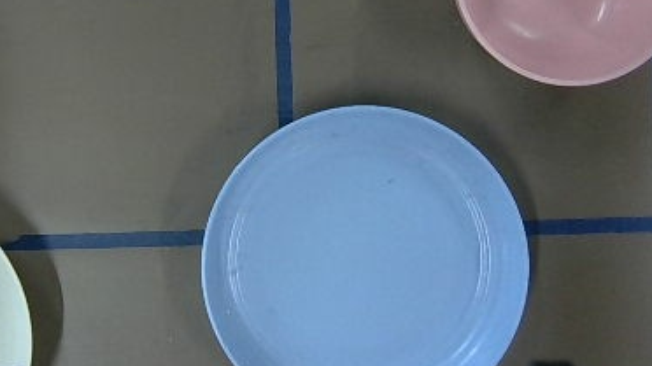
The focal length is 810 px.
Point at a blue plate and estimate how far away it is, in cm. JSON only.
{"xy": [367, 261], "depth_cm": 52.0}
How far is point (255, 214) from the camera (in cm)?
51.6
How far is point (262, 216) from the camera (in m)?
0.517
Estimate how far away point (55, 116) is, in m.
0.527
